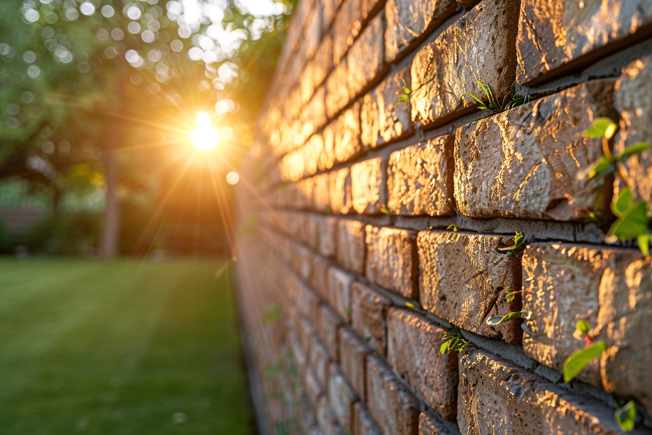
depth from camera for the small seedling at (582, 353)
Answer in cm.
Approximately 38.8 cm.
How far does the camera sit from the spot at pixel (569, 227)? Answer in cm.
Depth: 44.0 cm.
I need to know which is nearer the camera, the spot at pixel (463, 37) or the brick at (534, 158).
The brick at (534, 158) is in front.
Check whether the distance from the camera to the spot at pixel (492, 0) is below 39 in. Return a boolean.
True
